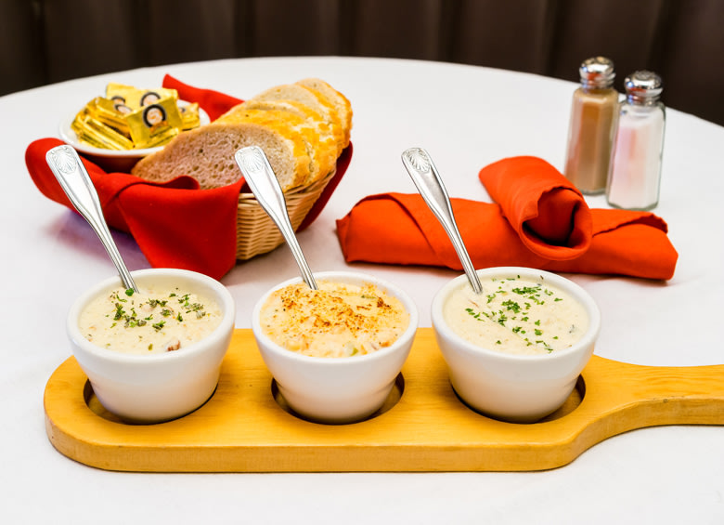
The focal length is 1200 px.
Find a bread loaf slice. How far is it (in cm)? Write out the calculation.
Pixel: (220, 153)
Edge pixels: (131, 170), (305, 151)
Size in pixels = √((305 - 131)² + (170 - 151)²) = 175 px
Real size ≈ 11.7 cm
Depth = focal length × real size / size in pixels = 1200 × 11.7 / 175 = 80.2 cm
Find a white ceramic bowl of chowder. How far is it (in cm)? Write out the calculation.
Pixel: (147, 367)
Edge pixels: (91, 384), (232, 298)
Size in pixels = √((232 - 91)² + (384 - 298)²) = 165 px
Real size ≈ 8.6 cm
Depth = focal length × real size / size in pixels = 1200 × 8.6 / 165 = 62.5 cm
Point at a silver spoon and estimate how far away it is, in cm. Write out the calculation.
Pixel: (86, 203)
Edge pixels: (55, 147), (136, 292)
Size in pixels = √((136 - 55)² + (292 - 147)²) = 166 px
Real size ≈ 9.6 cm
Depth = focal length × real size / size in pixels = 1200 × 9.6 / 166 = 69.4 cm
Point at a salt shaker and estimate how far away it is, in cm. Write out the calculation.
Pixel: (638, 145)
Edge pixels: (630, 208), (647, 71)
Size in pixels = √((647 - 630)² + (208 - 71)²) = 138 px
Real size ≈ 9.7 cm
Depth = focal length × real size / size in pixels = 1200 × 9.7 / 138 = 84.3 cm
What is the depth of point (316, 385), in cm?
61.1
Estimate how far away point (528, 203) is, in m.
0.76
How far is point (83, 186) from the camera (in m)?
0.70
